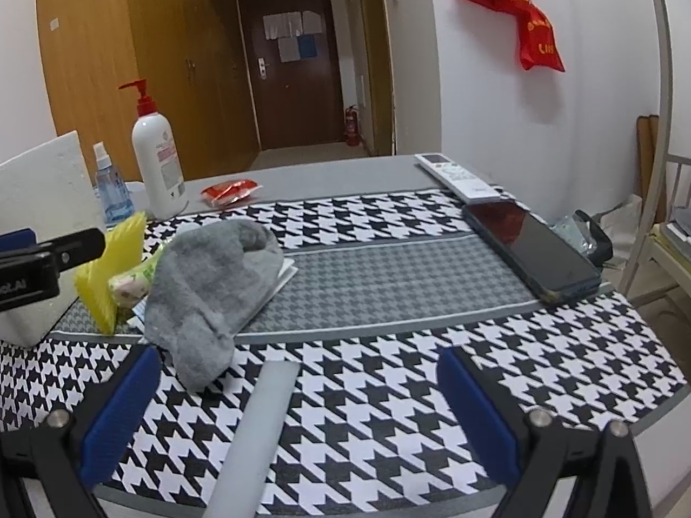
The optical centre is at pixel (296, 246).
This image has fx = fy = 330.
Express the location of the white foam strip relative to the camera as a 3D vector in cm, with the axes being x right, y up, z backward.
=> -2.8, -11.3, -11.8
